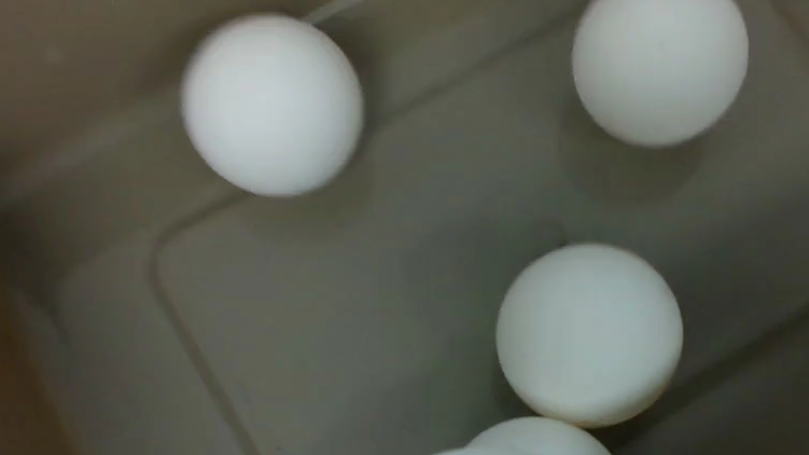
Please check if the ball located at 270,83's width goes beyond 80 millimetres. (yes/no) No
